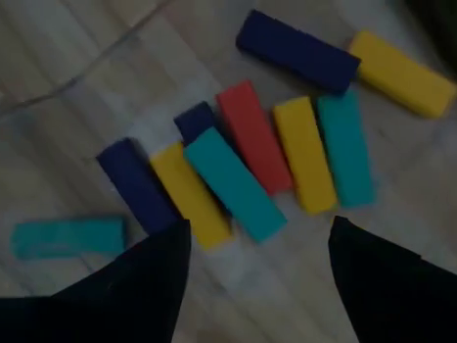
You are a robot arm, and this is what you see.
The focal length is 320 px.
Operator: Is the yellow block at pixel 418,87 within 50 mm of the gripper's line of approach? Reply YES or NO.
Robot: NO
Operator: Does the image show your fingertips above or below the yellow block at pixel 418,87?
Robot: below
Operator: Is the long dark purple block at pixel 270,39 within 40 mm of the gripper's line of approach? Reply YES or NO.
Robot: NO
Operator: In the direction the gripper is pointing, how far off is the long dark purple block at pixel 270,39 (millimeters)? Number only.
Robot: 114
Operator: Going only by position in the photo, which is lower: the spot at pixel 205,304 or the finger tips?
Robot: the spot at pixel 205,304
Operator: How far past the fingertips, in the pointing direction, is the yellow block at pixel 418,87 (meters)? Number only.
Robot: 0.11
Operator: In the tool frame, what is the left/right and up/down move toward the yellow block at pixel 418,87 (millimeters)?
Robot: 108 right and 39 up
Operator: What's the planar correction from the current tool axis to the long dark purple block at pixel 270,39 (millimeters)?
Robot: 13 right and 66 up
